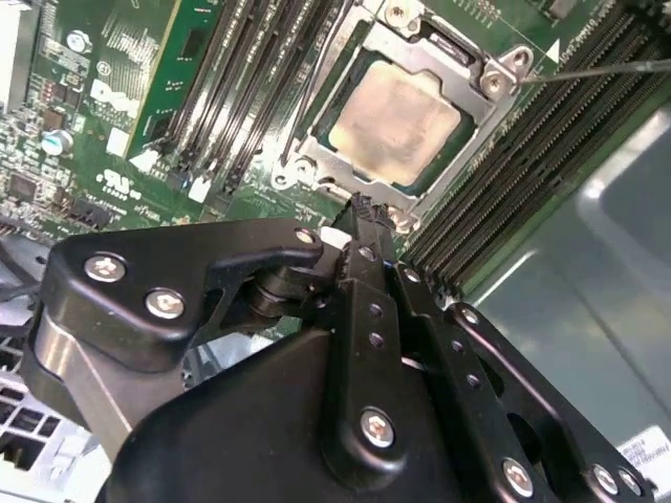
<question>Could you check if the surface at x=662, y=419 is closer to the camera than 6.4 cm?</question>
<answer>No</answer>
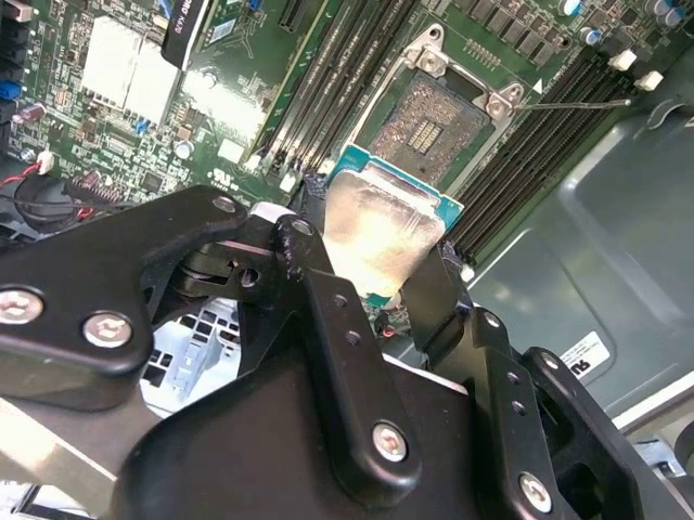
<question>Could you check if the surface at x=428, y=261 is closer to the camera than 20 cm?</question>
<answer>Yes</answer>
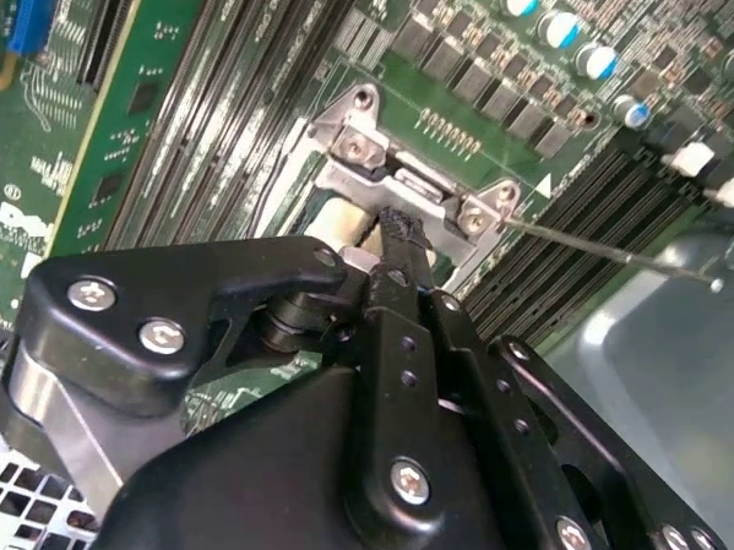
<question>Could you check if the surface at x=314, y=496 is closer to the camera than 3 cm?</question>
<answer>No</answer>
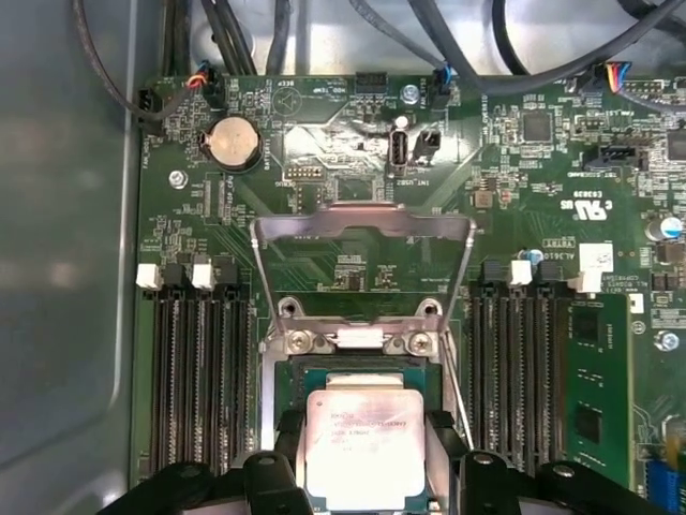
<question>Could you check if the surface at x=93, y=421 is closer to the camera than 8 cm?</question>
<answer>No</answer>
